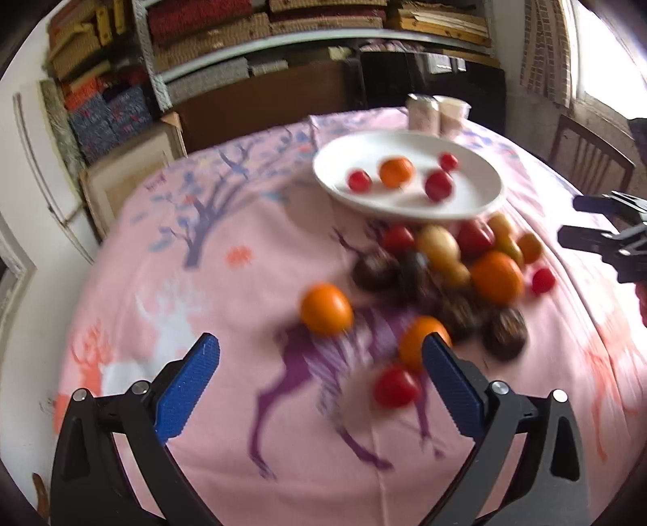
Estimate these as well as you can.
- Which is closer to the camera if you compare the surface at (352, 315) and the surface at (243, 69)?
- That would be the surface at (352, 315).
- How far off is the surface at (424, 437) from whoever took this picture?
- The surface at (424, 437) sits about 0.124 meters away.
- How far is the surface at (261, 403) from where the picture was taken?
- Its depth is about 0.156 meters.
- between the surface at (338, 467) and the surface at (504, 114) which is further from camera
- The surface at (504, 114), I'd say.
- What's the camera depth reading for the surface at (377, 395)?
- 0.135 meters.
